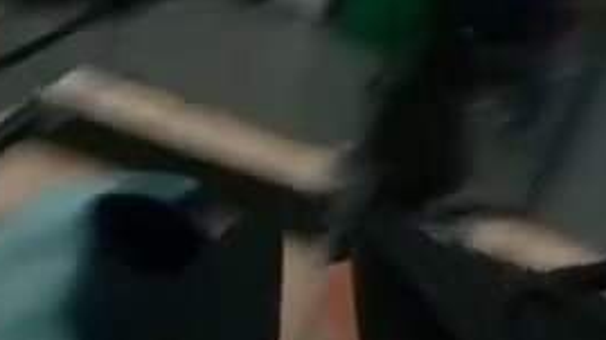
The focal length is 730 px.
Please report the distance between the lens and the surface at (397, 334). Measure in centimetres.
The depth is 8.5 cm.

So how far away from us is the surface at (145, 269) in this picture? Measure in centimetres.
Depth: 50.7 cm.

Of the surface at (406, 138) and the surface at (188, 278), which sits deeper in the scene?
The surface at (406, 138) lies farther out.

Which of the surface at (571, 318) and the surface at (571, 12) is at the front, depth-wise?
Looks like the surface at (571, 318).

